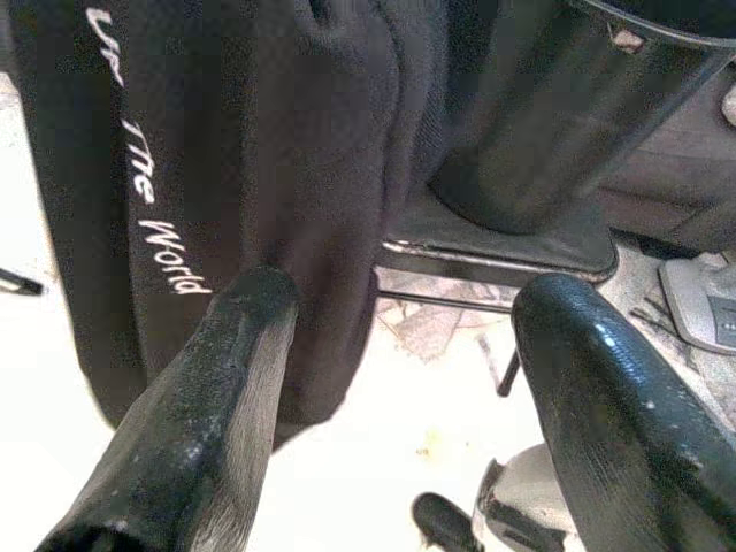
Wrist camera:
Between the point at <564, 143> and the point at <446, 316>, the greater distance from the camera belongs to the point at <446, 316>.
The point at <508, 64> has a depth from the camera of 44.1 cm.
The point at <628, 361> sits 6.7 cm from the camera.
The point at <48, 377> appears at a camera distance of 72.6 cm.
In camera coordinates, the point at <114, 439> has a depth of 5.9 cm.
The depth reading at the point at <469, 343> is 95.3 cm.
